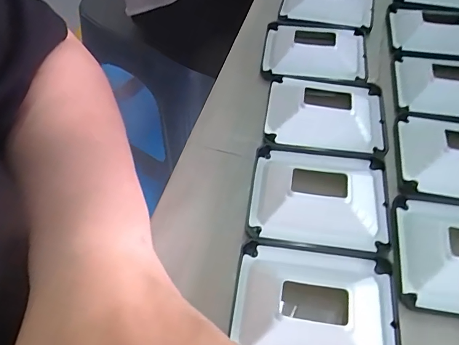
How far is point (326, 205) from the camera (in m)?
0.233
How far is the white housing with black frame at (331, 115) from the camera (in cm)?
28.3
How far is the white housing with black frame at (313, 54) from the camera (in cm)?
33.1
